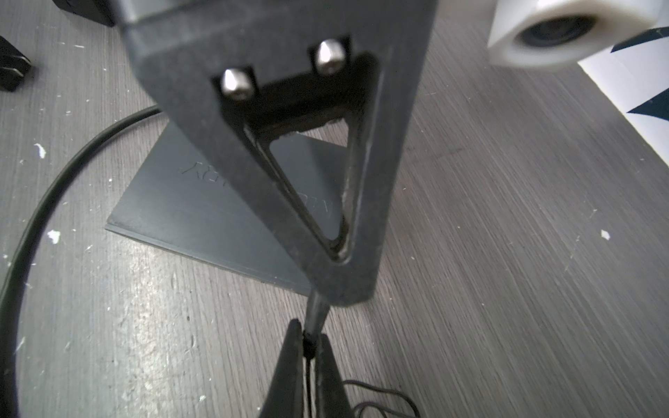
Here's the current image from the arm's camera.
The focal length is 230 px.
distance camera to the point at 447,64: 0.250 m
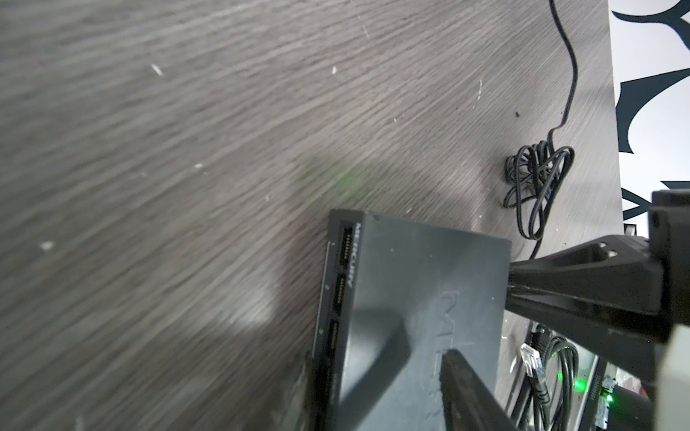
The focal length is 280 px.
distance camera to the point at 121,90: 0.072 m
